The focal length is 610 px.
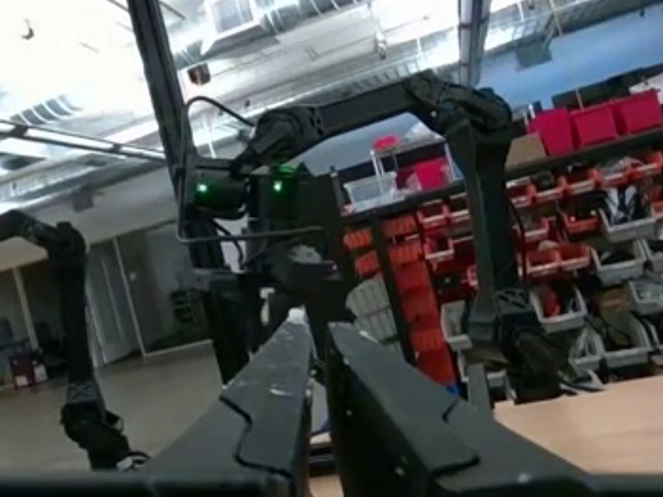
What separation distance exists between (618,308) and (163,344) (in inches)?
136.60

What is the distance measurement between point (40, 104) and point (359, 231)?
8.718 feet

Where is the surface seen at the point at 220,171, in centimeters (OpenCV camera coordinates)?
(-12.7, -8.7, 68.3)

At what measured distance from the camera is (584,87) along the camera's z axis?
511.8 centimetres

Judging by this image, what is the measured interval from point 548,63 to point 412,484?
557.7 centimetres

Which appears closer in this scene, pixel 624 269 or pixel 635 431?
pixel 635 431

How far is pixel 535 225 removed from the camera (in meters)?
2.414

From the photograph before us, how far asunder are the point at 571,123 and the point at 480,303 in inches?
71.34

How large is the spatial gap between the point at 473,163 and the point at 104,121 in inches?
177.56

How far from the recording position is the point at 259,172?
2.273ft

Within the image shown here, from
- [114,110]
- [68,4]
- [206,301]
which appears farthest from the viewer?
[114,110]

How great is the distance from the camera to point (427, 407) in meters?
0.075

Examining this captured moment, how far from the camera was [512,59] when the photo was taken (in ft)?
17.035

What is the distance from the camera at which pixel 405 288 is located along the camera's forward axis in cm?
295.0

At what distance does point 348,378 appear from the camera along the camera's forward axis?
0.088 m

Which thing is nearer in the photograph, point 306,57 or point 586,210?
point 586,210

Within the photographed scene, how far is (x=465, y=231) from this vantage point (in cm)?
248.4

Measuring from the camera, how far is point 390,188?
3.154 m

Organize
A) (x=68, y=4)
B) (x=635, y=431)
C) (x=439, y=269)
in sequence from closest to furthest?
(x=635, y=431)
(x=439, y=269)
(x=68, y=4)

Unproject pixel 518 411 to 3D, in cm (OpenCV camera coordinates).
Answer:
(12.6, 11.1, 43.9)

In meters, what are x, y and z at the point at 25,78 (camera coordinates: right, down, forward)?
(-2.016, -1.123, 3.812)

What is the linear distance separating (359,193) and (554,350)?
98.76 inches

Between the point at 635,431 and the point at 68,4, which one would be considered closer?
the point at 635,431
